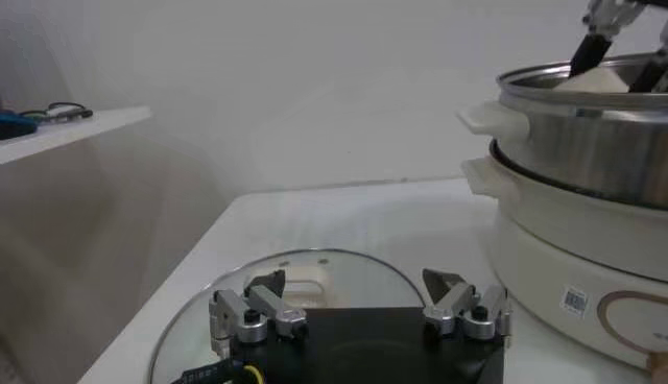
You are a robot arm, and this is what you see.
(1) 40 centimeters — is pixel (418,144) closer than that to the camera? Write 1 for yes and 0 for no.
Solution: 0
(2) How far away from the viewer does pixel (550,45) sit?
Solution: Roughly 58.1 centimeters.
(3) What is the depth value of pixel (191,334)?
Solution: Roughly 36.9 centimeters.
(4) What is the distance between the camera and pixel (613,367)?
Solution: Roughly 27.8 centimeters.
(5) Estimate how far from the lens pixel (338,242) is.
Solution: Roughly 51.5 centimeters.
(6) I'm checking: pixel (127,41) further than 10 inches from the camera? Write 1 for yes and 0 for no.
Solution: 1
